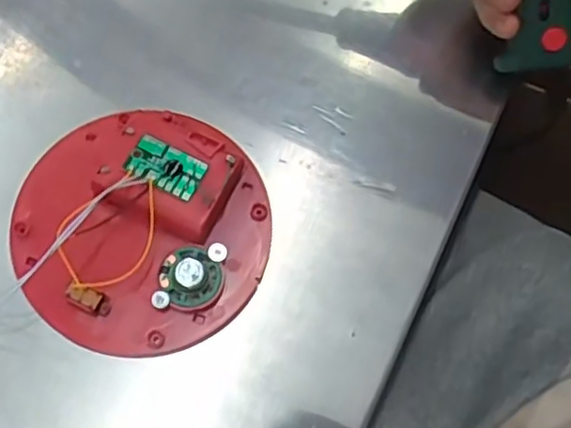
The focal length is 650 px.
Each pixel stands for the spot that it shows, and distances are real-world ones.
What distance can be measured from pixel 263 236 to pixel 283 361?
6.0cm

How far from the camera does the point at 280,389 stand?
0.30m

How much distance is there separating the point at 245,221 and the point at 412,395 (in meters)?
0.20

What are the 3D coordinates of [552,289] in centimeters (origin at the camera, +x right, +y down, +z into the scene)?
(19.1, 5.4, 48.0)

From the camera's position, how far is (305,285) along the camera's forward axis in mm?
311

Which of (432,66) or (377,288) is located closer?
(377,288)

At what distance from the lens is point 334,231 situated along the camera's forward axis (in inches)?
12.70

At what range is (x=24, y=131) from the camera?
1.092ft

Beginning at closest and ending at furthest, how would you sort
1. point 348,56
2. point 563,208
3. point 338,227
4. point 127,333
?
point 127,333 → point 338,227 → point 348,56 → point 563,208

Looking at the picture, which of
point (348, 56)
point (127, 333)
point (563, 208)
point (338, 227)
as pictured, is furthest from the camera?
point (563, 208)

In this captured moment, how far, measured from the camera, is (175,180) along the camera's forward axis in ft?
0.99

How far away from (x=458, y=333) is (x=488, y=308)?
3.0cm

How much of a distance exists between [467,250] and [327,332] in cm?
24.1

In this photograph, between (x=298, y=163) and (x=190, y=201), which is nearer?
(x=190, y=201)

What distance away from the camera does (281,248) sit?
316 millimetres

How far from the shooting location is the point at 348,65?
1.205ft

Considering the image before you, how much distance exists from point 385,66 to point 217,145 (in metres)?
0.11

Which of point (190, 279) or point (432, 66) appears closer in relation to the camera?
point (190, 279)

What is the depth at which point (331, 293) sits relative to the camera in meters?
0.31

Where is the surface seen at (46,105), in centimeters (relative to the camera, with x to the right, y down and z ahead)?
(-12.6, -5.7, 33.8)

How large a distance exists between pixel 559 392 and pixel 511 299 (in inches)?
3.12

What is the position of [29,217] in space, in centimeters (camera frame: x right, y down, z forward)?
(-12.3, 0.2, 30.8)

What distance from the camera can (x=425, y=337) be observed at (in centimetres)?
47.1
